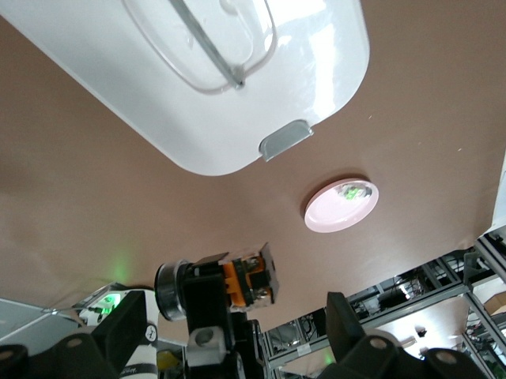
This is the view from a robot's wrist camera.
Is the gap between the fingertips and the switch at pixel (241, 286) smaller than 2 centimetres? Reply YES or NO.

NO

